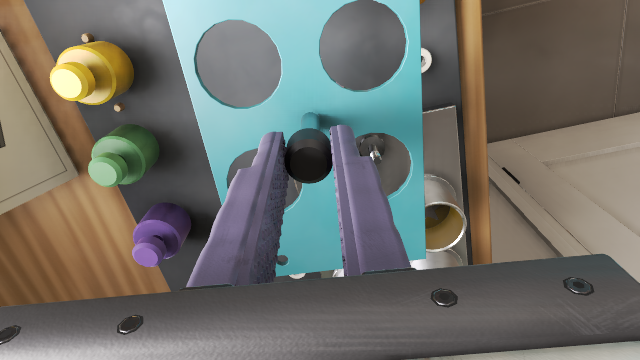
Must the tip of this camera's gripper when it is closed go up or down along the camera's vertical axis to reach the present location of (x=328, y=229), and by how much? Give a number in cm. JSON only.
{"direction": "down", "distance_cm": 5.3}

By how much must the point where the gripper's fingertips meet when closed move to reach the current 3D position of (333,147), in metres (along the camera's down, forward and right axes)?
(0.002, -0.033, 0.012)

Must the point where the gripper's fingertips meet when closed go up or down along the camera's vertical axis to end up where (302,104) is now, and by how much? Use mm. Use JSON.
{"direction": "up", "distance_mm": 32}

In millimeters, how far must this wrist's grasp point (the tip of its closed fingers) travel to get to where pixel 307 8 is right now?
83

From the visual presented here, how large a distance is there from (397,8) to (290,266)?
19.5cm

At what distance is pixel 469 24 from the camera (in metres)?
0.324

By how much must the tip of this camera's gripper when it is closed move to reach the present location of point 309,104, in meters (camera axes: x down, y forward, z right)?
(-0.032, 0.039, -0.001)

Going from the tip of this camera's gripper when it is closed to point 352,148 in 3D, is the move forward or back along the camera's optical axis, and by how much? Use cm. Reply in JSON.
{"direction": "back", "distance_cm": 3.7}

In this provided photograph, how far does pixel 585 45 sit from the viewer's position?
1155 millimetres

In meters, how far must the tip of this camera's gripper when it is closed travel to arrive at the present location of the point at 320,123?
0.049

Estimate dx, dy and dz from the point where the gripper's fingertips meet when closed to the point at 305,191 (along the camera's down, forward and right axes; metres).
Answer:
(0.024, 0.066, -0.004)

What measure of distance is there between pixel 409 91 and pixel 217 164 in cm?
13.5

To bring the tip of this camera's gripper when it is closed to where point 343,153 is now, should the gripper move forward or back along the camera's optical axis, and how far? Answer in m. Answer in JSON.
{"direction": "back", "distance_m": 0.043}

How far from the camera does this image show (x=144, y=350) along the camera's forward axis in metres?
0.067

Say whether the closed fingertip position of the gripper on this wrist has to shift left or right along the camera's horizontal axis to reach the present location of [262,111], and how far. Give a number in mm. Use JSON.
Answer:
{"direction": "left", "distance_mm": 31}

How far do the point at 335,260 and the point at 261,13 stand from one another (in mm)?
181

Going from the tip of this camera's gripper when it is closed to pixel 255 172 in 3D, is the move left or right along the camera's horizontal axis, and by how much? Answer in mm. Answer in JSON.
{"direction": "left", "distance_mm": 20}

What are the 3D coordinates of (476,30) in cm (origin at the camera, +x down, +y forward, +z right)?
(-12.5, 32.7, 13.1)

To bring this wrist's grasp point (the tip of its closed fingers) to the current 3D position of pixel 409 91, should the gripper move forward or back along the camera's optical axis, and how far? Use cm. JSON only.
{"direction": "forward", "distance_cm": 3.6}

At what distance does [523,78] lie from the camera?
1195mm
